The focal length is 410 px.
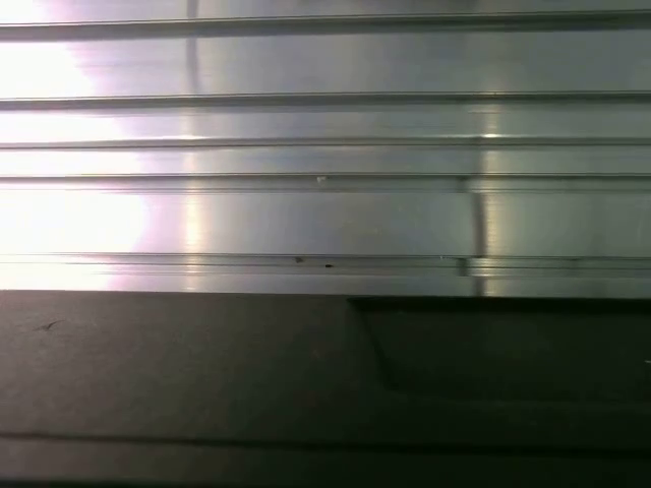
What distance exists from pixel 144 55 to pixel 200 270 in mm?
115

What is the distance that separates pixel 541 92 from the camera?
0.647 feet

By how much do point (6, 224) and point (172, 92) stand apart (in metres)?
0.116

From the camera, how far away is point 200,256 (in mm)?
215

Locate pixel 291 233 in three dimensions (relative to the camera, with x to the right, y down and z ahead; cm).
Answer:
(-1.8, -0.8, 21.0)

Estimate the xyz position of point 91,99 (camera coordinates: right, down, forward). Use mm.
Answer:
(-122, -78, 209)

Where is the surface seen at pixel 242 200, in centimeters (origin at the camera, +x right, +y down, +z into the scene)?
(-4.3, -2.5, 21.0)

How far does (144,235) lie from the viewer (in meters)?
0.214

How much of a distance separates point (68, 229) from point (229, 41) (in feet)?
0.429

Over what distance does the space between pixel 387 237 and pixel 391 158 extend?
0.131 feet

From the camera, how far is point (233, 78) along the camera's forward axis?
0.205 meters

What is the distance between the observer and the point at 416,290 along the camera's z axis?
0.212m

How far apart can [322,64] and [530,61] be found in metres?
0.102

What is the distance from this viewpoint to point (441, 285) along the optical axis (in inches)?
8.31

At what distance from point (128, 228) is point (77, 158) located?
0.046 m

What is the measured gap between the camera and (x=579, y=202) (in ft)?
0.658

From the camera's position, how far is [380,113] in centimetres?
20.2

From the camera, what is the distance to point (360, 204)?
0.207m
